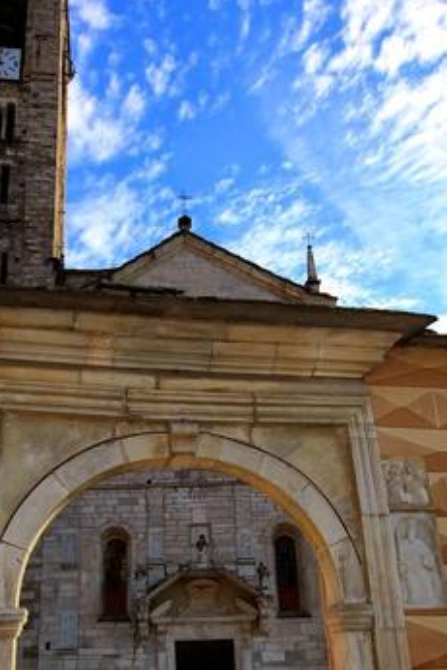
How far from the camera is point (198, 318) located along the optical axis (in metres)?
3.76

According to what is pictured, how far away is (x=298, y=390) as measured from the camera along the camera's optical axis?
12.8 feet

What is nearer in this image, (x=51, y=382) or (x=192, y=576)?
(x=51, y=382)

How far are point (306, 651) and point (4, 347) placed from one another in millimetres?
11502

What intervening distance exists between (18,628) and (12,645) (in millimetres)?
98

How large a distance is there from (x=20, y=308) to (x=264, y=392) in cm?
160

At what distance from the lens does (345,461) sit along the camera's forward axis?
3.79 meters

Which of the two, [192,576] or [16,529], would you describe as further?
[192,576]

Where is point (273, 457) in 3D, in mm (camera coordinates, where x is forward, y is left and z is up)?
(3711, -318, -794)

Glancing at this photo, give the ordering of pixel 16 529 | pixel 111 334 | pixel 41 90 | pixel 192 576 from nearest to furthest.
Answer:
pixel 16 529 → pixel 111 334 → pixel 192 576 → pixel 41 90

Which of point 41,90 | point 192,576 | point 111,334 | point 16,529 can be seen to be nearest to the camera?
point 16,529

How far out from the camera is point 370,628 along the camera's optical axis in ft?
10.7

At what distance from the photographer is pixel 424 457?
12.7ft

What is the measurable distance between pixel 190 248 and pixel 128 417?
1318 centimetres

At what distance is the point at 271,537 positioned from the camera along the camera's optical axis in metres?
13.4

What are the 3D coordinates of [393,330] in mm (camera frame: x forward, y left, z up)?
(4015, -1094, -2)

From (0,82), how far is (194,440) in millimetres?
20472

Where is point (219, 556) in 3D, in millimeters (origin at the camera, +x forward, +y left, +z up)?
(12891, 75, -5093)

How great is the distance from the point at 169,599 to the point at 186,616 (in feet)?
1.78

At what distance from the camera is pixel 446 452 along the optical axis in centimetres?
393

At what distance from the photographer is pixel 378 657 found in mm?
3191

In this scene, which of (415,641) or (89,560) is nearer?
(415,641)

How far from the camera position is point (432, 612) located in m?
3.37
